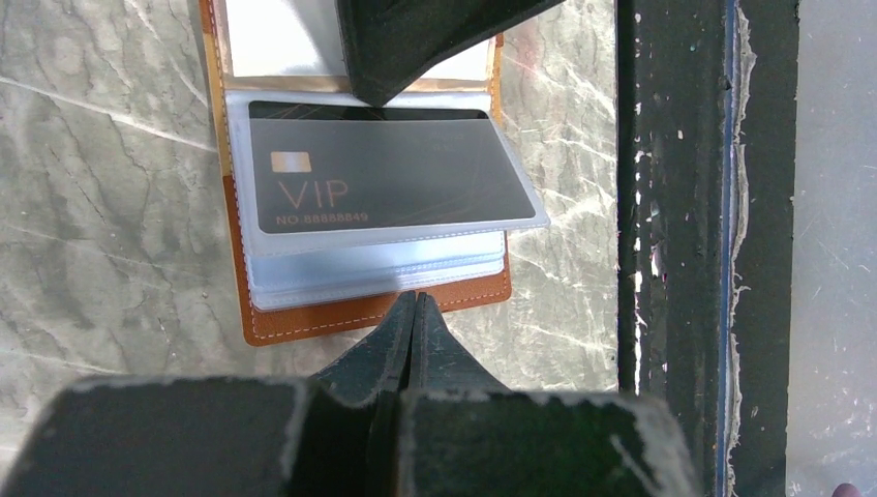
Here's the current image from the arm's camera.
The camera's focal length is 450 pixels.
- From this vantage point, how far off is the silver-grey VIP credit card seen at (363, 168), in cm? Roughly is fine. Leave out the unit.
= 14
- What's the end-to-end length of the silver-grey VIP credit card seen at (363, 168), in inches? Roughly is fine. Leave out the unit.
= 3
